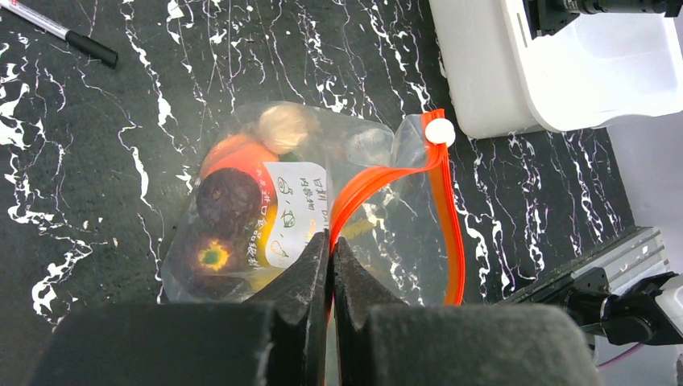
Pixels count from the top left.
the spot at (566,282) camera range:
0.546m
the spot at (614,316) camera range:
0.449m
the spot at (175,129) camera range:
0.344m
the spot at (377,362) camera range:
0.031m
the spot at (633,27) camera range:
0.491m
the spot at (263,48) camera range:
0.390m
